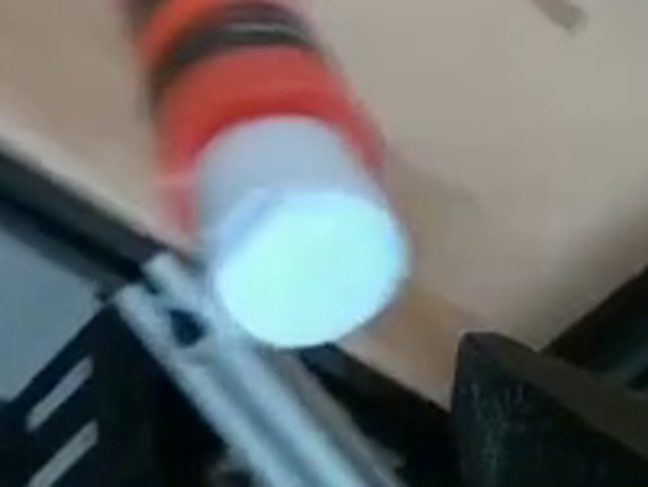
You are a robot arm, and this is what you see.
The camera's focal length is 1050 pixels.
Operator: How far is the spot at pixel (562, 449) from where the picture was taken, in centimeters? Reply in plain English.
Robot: In this image, the depth of the spot at pixel (562, 449) is roughly 9.2 cm.
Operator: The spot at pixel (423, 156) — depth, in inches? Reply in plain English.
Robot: The spot at pixel (423, 156) is at a depth of 10.1 in.
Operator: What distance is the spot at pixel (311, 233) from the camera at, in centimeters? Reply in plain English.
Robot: Relative to the camera, the spot at pixel (311, 233) sits at a depth of 14.1 cm.
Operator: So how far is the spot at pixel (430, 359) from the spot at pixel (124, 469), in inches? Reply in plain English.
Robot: The Euclidean distance from the spot at pixel (430, 359) to the spot at pixel (124, 469) measures 6.1 in.
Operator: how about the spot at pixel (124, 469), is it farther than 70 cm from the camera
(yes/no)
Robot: No
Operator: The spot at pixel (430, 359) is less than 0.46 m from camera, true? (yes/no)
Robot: Yes
